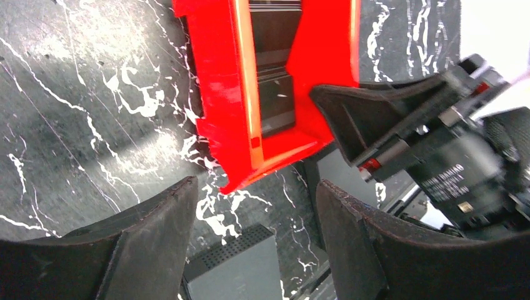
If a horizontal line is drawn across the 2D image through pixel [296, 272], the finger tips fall above it.
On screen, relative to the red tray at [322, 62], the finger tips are lower.
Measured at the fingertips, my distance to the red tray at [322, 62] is 14.1 centimetres.
